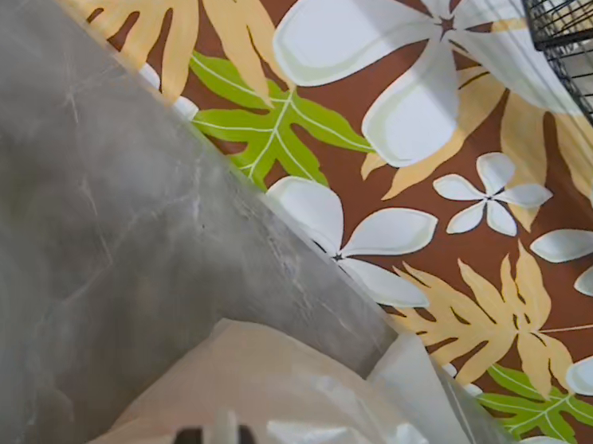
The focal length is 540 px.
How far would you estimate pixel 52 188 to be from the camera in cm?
34.4

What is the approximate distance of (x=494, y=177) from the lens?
523 mm

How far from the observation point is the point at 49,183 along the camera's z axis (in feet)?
1.13

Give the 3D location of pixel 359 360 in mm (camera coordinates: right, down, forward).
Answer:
(55, 122, 553)

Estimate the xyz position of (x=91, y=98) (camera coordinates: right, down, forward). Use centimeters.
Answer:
(-16.4, -9.2, 39.9)

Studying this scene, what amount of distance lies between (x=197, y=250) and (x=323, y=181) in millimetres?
171

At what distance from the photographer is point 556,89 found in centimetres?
45.6

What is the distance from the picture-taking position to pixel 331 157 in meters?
0.53

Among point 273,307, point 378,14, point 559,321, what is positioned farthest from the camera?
point 559,321

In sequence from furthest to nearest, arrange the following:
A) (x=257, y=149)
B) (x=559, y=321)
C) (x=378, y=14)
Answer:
(x=559, y=321) → (x=257, y=149) → (x=378, y=14)

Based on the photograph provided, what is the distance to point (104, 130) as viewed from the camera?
39.8 cm

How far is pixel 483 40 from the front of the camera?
434mm

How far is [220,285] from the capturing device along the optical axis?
0.44 m

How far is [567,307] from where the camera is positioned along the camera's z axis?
2.054 feet

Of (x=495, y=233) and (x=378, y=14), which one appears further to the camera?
(x=495, y=233)

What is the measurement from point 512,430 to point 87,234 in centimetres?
66.0

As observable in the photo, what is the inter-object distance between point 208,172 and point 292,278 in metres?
0.12

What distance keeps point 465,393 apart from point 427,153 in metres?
0.34

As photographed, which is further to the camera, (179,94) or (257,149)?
(257,149)

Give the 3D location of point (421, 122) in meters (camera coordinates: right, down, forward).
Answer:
(0.106, -0.086, 0.493)

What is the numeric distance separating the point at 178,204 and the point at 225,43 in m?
0.14

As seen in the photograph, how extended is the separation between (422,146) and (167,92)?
0.800ft
